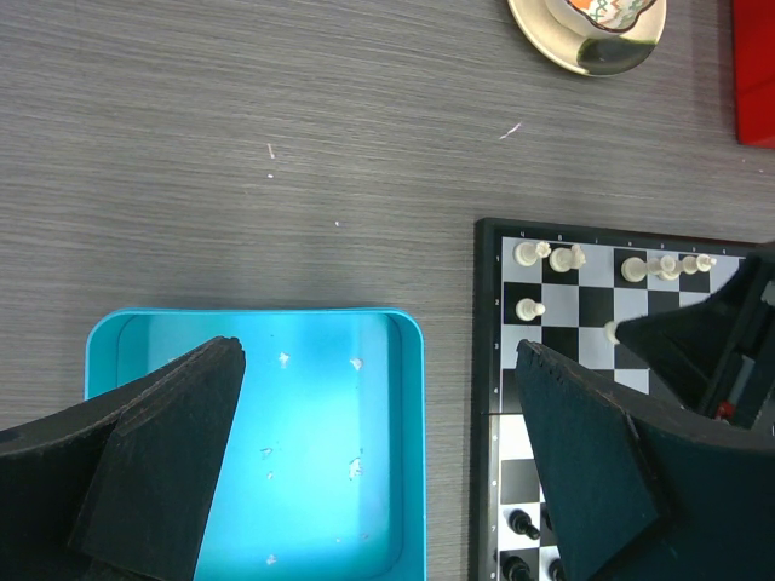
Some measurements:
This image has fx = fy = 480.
Operator: Which way should the chessboard at (587, 297) slide to get closer to the centre of the photo, right or left?
Robot: Left.
Operator: Suppose a camera move to centre the white pawn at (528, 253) is too large. Which side of centre will the white pawn end up on, left or right?
Robot: Left.
Operator: Would the white pawn have to move rightward in the picture to reach its centre?
Robot: No.
